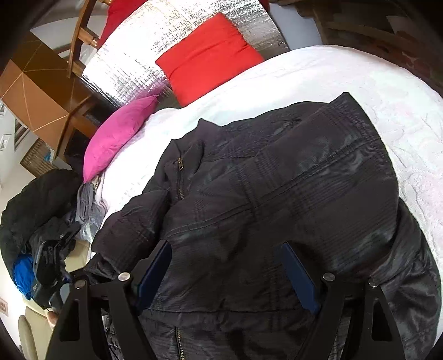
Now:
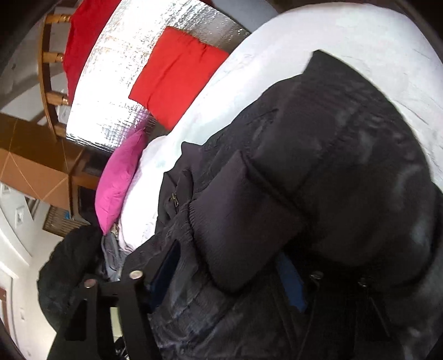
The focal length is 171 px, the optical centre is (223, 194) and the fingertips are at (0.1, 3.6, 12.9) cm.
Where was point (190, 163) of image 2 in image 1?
[205, 138]
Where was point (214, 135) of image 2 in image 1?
[237, 122]
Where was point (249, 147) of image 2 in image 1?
[267, 139]
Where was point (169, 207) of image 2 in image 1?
[171, 168]
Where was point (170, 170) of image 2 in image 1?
[179, 139]
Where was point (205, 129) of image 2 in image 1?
[224, 115]
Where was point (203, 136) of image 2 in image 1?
[222, 120]
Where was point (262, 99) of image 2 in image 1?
[289, 109]
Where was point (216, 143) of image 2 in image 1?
[238, 128]
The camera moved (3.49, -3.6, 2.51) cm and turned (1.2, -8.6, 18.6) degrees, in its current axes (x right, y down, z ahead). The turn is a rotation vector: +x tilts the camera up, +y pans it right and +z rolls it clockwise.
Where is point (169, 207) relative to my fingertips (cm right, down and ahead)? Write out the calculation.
In image 1: (171, 168)
Lens distortion: small
With the camera's turn undone = (171, 168) rotated by (-1.2, 8.6, -18.6) degrees = (193, 186)
Disparity in x = 193 − 169 = 24 px
Pixels from centre = 193 − 223 = -30 px
Depth = (focal length × move right − pixels from centre × move ahead) / disparity = (171 × 3.49 − (-30) × 2.51) / 24 = (596.79 − (-75.3)) / 24 = 672.09 / 24 = 28.0 cm
Right of the camera ≈ -9.2 cm
Down from the camera ≈ 2.1 cm
Offset = (right, down, depth) − fingertips = (-9.2, 2.1, 28.0) − (0.1, 3.6, 12.9) = (-9.3, -1.5, 15.1) cm
Between the fingers? no
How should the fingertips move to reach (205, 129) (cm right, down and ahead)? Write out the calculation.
In image 1: (224, 115)
Lens distortion: too large to triangulate
Depth by eye ≈ 32.5 cm
Right of the camera ≈ -3.7 cm
Down from the camera ≈ -13.1 cm
Offset = (right, down, depth) − fingertips = (-3.7, -13.1, 32.5) − (0.1, 3.6, 12.9) = (-3.8, -16.7, 19.6) cm
Between the fingers? no
